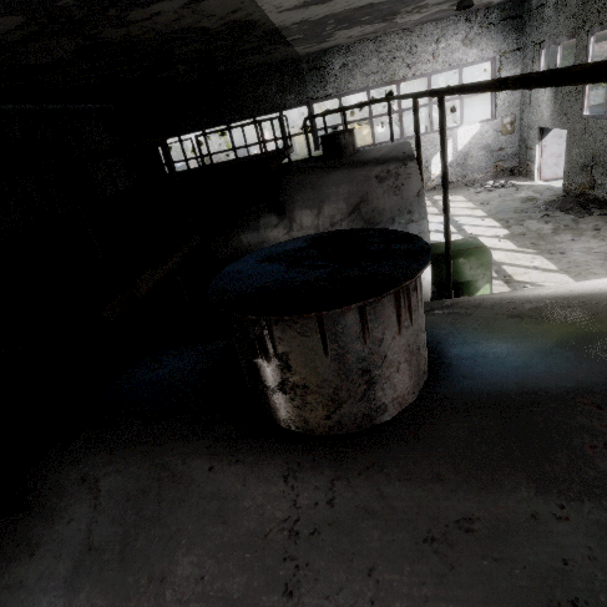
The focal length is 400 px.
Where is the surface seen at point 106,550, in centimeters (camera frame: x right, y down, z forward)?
(-60, 75, 118)

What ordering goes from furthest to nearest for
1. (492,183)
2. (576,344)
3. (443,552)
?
(492,183) → (576,344) → (443,552)

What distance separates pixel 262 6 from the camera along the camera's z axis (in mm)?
8715

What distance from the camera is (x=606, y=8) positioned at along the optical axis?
459 inches

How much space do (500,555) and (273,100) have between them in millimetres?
20349

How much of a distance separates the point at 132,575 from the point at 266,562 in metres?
0.40

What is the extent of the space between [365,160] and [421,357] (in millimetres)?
7176

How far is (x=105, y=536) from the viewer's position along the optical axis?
1213 mm

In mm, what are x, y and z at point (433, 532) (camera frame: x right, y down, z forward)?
(337, 600, 1052)

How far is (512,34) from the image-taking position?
55.4 feet

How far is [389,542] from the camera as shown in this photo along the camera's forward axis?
1.06 m

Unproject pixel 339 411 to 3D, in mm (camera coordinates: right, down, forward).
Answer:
(113, 346, 1271)

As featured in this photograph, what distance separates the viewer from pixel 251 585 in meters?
1.05

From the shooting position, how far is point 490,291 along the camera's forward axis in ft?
30.2

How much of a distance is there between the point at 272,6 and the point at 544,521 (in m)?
10.7

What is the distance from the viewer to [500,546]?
1004 mm

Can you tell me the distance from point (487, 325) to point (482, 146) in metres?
20.1

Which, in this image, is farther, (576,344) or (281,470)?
(576,344)

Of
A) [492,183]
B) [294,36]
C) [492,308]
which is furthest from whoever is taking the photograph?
[492,183]

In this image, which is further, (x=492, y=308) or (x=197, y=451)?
(x=492, y=308)

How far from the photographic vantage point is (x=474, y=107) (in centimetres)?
6286

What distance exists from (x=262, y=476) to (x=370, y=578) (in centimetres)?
41

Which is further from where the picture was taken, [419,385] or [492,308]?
[492,308]
